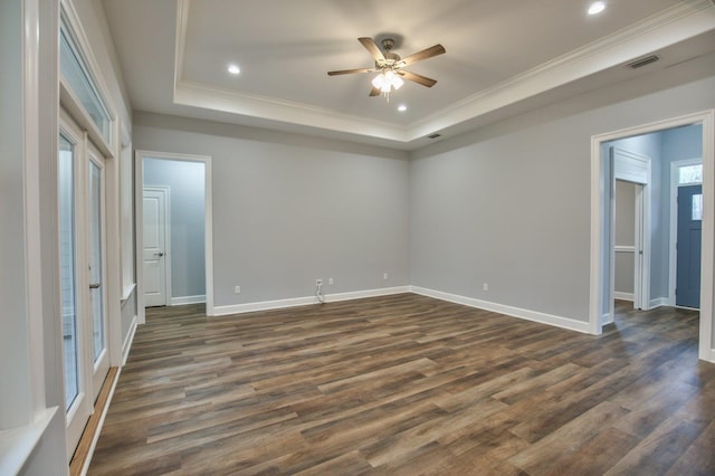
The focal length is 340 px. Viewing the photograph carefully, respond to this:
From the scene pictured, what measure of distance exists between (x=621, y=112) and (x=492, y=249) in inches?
94.5

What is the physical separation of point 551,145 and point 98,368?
5532mm

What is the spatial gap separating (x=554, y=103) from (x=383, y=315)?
12.4 ft

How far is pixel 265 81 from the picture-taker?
441 cm

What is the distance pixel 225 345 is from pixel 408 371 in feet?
6.88

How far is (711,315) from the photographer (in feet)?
10.6

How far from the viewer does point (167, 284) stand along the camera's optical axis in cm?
600

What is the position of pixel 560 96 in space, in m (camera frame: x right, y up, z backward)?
(2.58, 1.80, -4.29)

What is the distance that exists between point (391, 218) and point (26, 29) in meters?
5.99

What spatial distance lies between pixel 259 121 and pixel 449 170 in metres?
3.38

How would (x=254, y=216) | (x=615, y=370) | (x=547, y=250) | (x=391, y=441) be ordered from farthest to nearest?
(x=254, y=216)
(x=547, y=250)
(x=615, y=370)
(x=391, y=441)

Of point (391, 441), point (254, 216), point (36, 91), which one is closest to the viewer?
point (36, 91)

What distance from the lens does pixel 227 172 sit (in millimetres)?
5270

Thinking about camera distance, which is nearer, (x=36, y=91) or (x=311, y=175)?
(x=36, y=91)

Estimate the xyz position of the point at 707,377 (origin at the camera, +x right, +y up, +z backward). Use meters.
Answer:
(3.06, -1.21, -2.93)

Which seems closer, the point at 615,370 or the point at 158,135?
the point at 615,370

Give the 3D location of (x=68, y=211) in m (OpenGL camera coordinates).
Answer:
(-1.85, 0.17, -2.15)

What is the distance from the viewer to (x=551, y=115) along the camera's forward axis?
4547mm

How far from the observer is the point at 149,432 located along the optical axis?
2.17 m

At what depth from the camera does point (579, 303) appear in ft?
14.1

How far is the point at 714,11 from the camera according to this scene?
2879 mm

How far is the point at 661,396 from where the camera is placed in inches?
104

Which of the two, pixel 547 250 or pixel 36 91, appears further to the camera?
pixel 547 250
